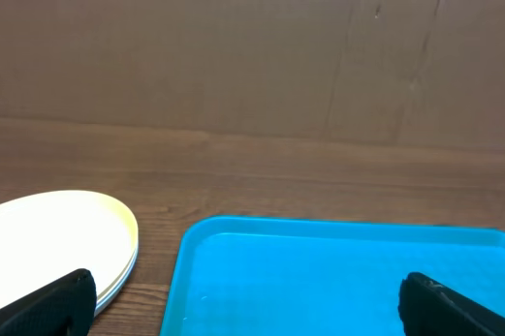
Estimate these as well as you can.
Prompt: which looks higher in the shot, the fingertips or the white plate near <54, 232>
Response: the white plate near <54, 232>

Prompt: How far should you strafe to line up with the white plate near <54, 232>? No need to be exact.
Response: 0.21 metres left

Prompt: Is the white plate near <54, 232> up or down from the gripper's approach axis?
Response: down

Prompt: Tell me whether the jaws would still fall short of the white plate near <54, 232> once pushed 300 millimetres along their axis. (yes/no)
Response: no

